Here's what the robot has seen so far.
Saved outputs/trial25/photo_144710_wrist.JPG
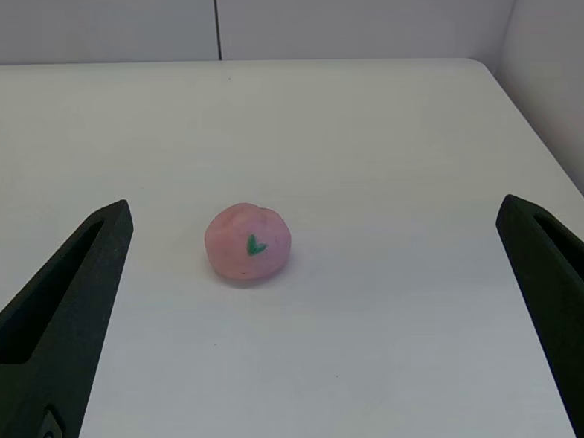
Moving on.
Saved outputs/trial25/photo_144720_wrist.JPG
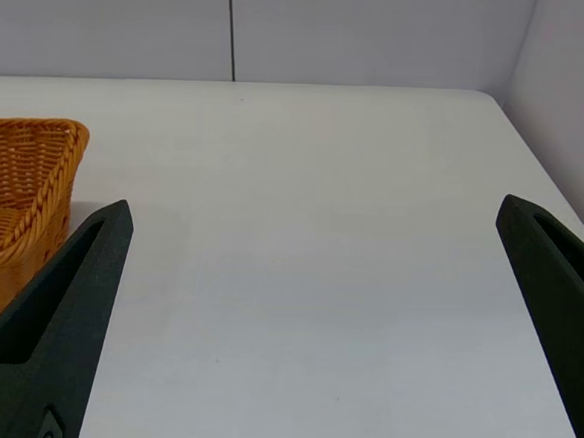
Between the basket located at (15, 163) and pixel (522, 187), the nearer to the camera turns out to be the basket located at (15, 163).
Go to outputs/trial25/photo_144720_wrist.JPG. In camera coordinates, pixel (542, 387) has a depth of 11.7 inches.
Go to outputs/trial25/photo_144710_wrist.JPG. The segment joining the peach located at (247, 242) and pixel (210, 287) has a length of 1.9 inches.
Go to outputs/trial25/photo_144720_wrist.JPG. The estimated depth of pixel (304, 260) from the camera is 15.1 inches.
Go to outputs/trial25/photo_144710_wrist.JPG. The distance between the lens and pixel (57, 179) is 17.8 inches.
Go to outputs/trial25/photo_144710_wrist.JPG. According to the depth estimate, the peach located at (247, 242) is 12.7 inches from the camera.
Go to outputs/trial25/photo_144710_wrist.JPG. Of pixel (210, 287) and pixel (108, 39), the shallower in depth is pixel (210, 287).
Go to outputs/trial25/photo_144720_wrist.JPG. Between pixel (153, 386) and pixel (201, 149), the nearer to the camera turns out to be pixel (153, 386).
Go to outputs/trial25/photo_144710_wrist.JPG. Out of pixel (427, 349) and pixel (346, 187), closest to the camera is pixel (427, 349).
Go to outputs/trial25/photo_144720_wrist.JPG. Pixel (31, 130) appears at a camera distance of 15.5 inches.
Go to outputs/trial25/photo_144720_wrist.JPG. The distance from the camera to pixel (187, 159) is 20.1 inches.
